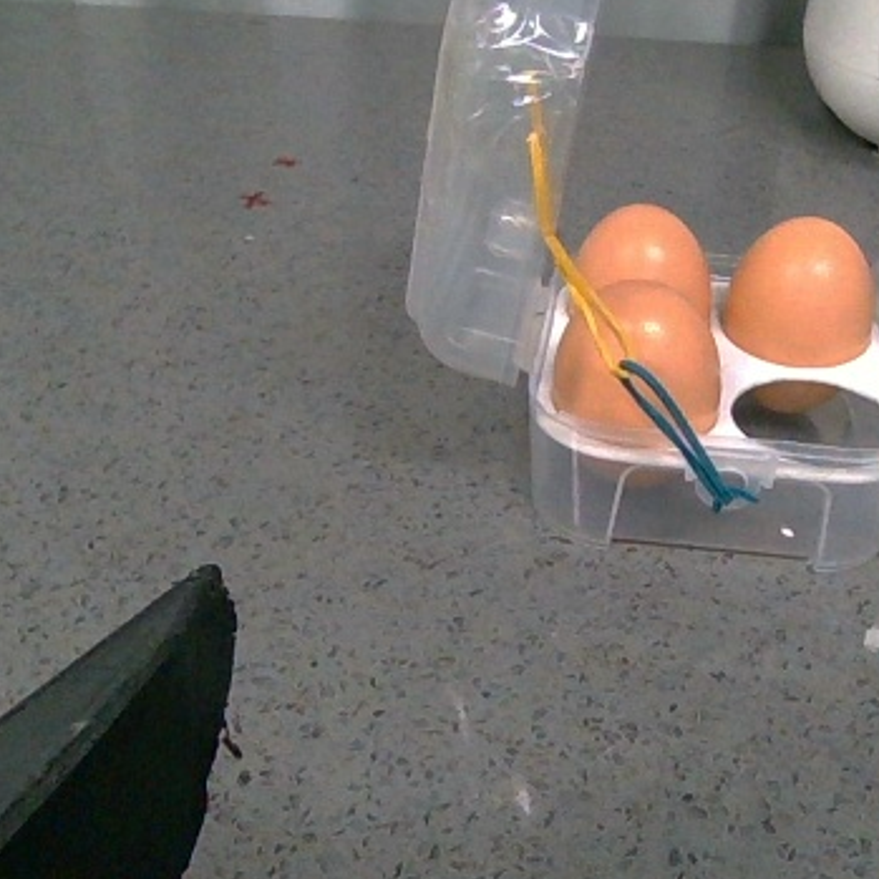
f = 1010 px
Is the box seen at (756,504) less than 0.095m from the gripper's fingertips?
no
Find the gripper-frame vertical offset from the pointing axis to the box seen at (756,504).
down: 0.073m
